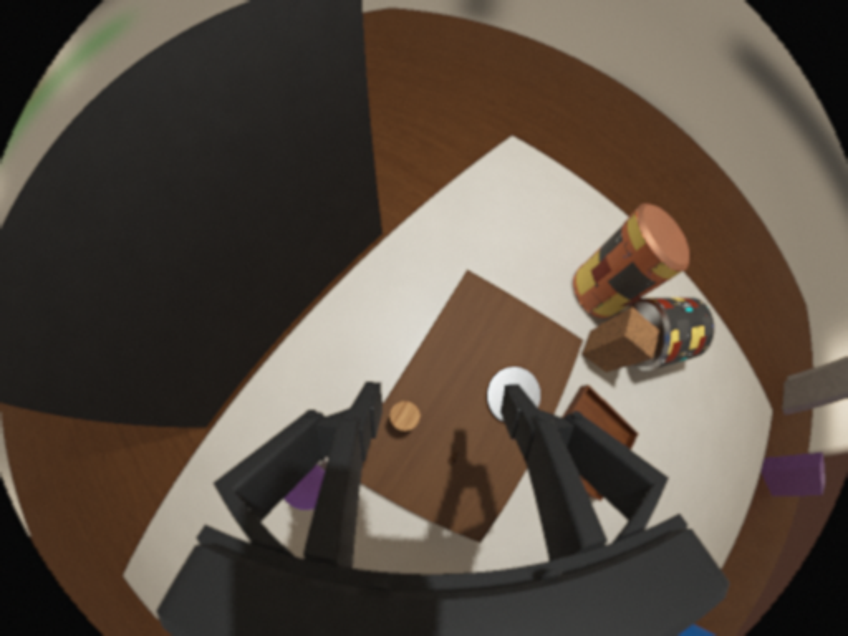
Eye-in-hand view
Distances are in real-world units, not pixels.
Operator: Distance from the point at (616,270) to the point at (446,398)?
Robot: about 18.3 centimeters
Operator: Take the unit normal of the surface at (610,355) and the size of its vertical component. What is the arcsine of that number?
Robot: about 0°
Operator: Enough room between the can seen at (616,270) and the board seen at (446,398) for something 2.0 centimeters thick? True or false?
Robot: true
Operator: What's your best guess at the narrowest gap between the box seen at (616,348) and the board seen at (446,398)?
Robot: about 1.1 centimeters
